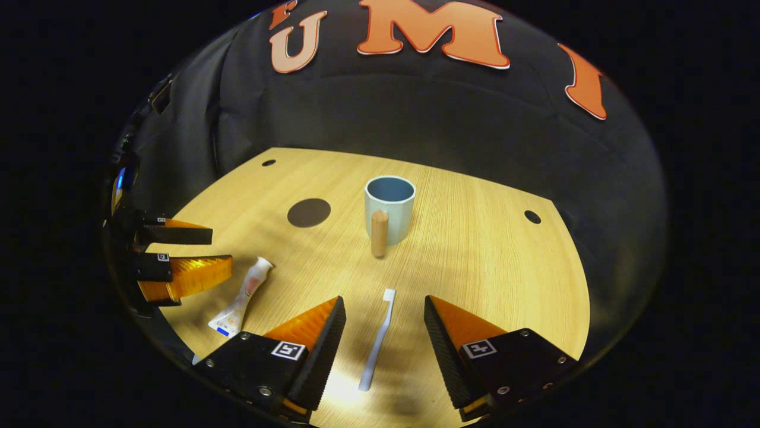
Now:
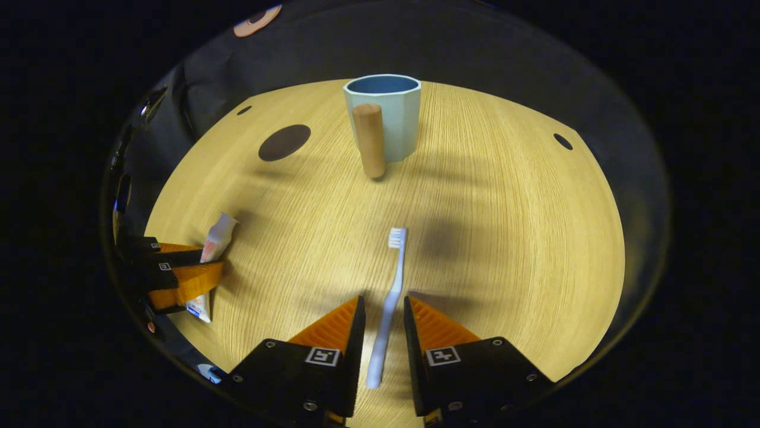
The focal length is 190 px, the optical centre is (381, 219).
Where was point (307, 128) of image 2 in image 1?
[328, 205]
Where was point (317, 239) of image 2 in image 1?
[334, 292]
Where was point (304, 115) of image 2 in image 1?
[325, 189]
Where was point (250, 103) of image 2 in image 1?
[274, 156]
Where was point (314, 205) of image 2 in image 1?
[333, 269]
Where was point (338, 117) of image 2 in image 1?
[352, 199]
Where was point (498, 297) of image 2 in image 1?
hidden
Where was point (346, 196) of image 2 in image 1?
[356, 266]
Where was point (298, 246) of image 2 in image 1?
[319, 295]
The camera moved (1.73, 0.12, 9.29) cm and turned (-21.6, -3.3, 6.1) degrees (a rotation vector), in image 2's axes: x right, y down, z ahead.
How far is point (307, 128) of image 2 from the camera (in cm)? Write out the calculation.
Same point in image 1: (328, 205)
Lens distortion: too large to triangulate
Depth by eye ≈ 24.5 cm
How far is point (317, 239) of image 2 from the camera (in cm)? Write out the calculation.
Same point in image 1: (334, 292)
Lens distortion: too large to triangulate
Depth by eye ≈ 16.5 cm
